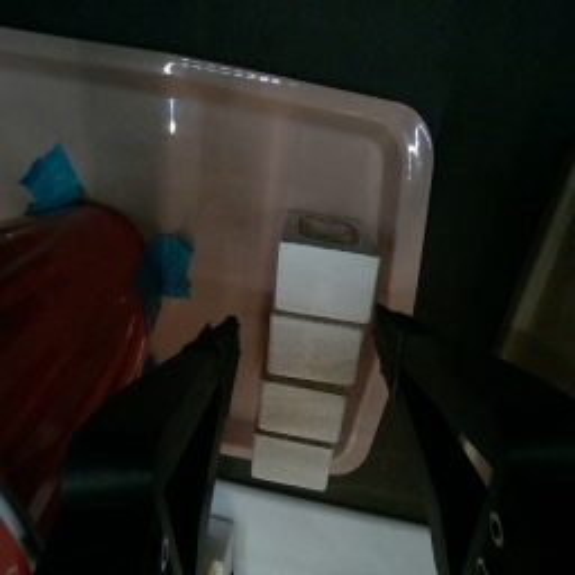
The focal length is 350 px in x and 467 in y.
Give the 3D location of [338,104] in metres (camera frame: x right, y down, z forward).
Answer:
(0.020, -0.054, 0.137)

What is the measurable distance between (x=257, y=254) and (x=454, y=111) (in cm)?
9.6

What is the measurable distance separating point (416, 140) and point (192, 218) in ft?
0.330

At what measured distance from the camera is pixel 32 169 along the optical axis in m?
0.156

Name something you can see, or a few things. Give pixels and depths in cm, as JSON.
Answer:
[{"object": "red cup", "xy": [68, 338], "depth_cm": 10.8}, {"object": "tan-pink board", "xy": [270, 158], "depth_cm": 15.3}, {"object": "white sushi roll", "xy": [315, 360], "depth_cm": 14.2}]

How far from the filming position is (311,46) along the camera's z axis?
140mm

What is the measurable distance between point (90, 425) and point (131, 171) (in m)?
0.105

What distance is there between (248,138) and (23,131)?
3.88 inches

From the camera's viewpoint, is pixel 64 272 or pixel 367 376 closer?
pixel 64 272

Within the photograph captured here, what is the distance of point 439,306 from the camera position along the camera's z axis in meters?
0.169

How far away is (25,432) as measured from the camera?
86 millimetres

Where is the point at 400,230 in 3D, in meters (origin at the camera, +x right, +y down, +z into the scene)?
(0.049, -0.019, 0.152)

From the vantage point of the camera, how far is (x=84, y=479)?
70mm

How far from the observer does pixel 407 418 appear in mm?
119

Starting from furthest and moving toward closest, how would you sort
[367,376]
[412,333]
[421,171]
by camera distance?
1. [367,376]
2. [421,171]
3. [412,333]

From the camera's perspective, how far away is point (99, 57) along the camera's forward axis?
5.28 inches

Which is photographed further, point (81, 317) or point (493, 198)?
point (493, 198)

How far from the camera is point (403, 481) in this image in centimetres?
20.6
